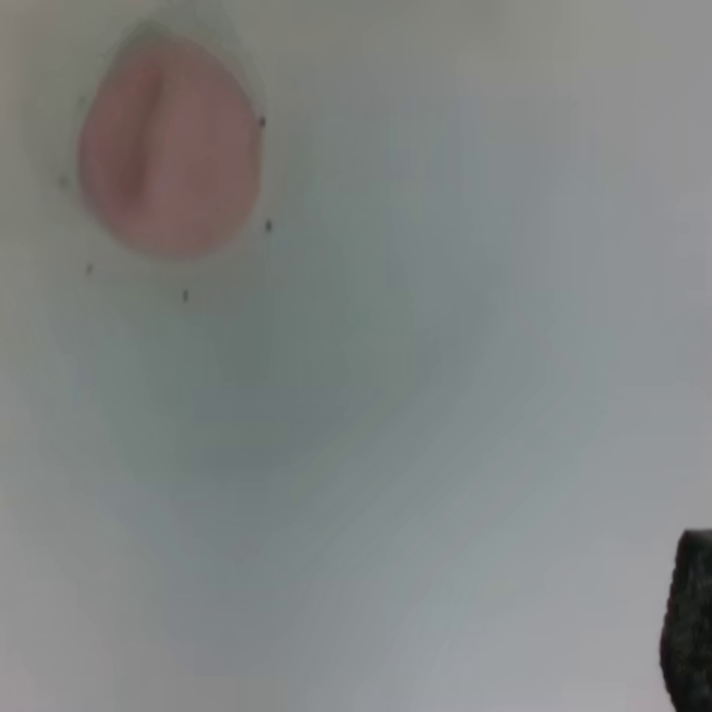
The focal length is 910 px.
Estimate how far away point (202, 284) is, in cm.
31.8
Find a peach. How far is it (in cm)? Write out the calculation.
Location: (171, 144)
Endpoints: (127, 245), (218, 63)
Size in pixels = sqrt((218 - 127)^2 + (245 - 63)^2) = 203 px
Actual size: about 7.3 cm
Distance = focal length * actual size / size in pixels = 910 * 7.3 / 203 = 32.7 cm
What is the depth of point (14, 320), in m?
0.32
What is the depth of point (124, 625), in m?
0.31
